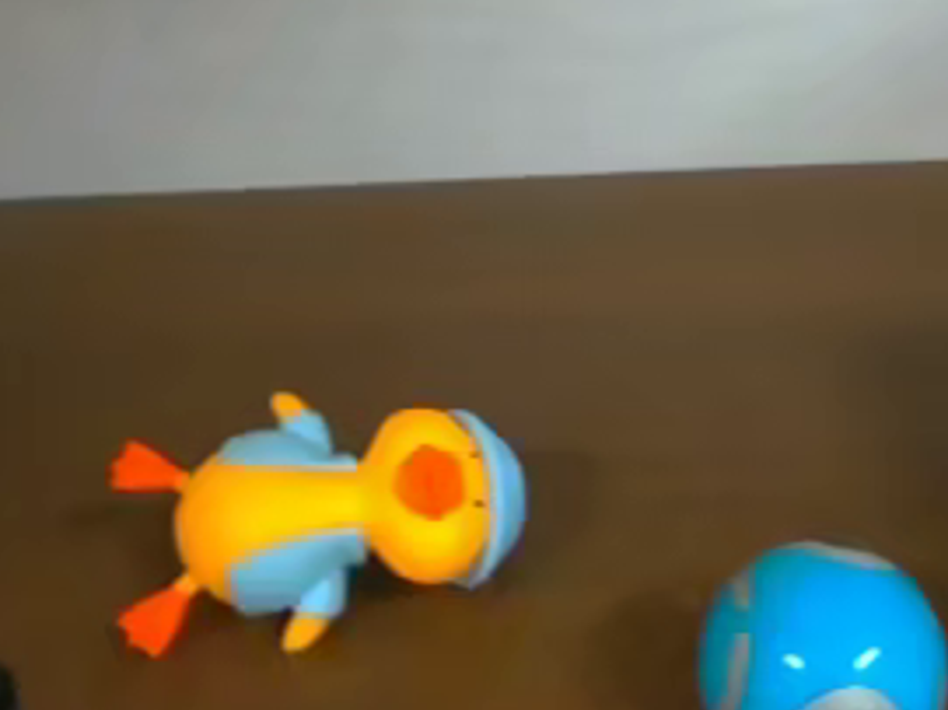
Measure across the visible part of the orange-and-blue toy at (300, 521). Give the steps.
Physical span ≈ 10.0 cm
Endpoints: (175, 528), (521, 511)
Span in the image = √((521 - 175)² + (528 - 511)²) = 346 px
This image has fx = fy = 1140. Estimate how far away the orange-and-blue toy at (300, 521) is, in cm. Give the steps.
Distance from the camera = focal length · physical span / span in the image = 1140 · 10.0 / 346 = 32.9 cm
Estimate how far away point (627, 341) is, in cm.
47.4
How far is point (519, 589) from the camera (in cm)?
35.1
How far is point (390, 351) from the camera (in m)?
0.477
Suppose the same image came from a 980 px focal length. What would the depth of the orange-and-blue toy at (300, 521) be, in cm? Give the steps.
Distance from the camera = focal length · physical span / span in the image = 980 · 10.0 / 346 = 28.3 cm
